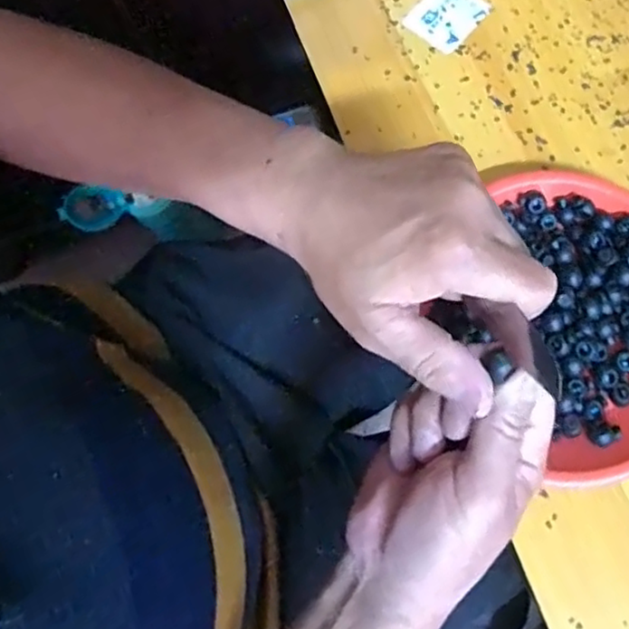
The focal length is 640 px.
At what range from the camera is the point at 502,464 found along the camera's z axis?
283mm

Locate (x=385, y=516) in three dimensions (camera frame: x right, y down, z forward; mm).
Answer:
(36, 87, 318)

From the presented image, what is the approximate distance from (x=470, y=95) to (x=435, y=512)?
1.014ft

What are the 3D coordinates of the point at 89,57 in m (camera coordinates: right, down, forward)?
(-0.113, -0.134, 0.340)

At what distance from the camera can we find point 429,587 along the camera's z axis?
294mm

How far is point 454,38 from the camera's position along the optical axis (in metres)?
0.473

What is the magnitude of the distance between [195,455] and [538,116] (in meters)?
0.325

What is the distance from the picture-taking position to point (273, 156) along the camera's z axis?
12.11 inches

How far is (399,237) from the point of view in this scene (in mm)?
270

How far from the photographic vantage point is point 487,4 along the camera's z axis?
0.474 meters

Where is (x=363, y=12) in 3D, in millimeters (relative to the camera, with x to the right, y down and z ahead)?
(39, -246, 490)

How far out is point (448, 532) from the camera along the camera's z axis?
0.289m

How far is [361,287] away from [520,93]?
270 millimetres

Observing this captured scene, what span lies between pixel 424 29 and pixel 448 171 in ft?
0.861

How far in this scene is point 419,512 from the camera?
11.74 inches

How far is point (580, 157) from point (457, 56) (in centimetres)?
12.7

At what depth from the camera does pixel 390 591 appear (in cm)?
30.5

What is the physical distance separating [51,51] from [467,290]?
0.243 m
